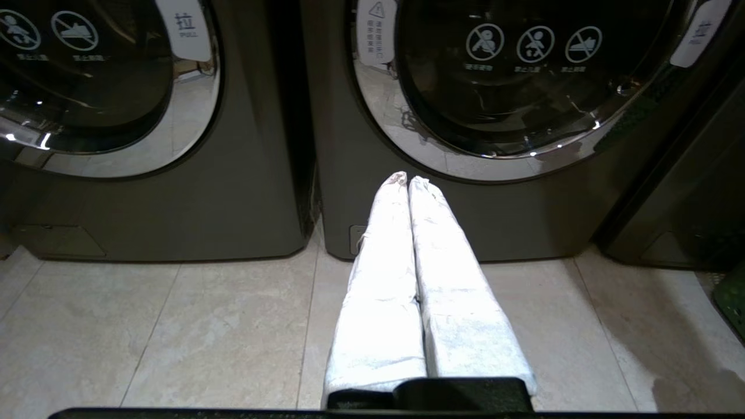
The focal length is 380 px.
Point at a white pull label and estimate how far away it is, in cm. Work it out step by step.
Position in the image: (381, 44)
Edges: (357, 32), (393, 32)
Span in the image = 393 - 357 = 36 px
Actual span ≈ 5.0 cm
Depth = focal length * actual span / span in the image = 380 * 5.0 / 36 = 52.8 cm
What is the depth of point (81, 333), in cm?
81.3
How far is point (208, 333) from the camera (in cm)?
81.8
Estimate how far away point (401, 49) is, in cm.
54.9
